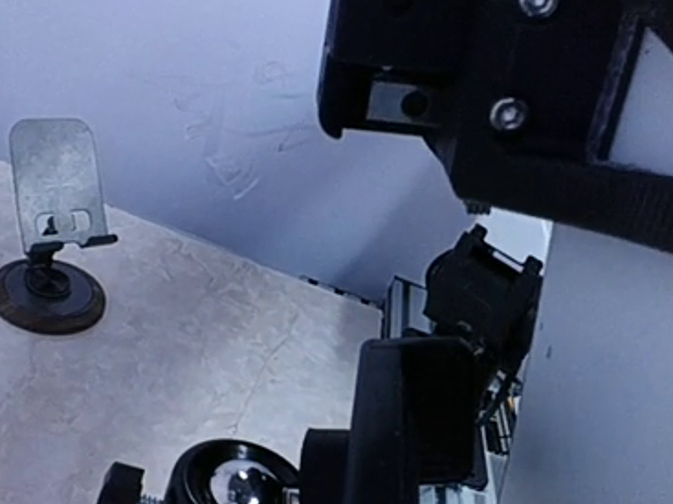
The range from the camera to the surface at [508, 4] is 9.7 cm.
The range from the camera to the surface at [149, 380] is 43.6 cm.
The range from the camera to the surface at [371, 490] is 9.5 cm.
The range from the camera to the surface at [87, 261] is 53.4 cm.
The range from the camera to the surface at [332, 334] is 57.5 cm.
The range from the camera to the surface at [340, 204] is 70.0 cm.
